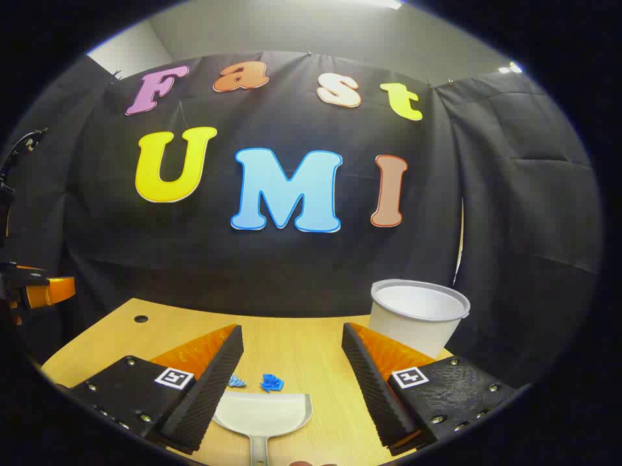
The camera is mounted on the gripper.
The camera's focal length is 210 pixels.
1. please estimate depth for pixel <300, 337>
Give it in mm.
482 mm
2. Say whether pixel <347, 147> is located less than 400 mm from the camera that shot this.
No
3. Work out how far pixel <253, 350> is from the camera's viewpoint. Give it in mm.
400 mm
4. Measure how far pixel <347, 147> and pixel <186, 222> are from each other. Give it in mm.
562 mm
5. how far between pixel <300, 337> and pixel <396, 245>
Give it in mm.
446 mm
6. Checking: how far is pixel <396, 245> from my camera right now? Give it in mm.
658 mm
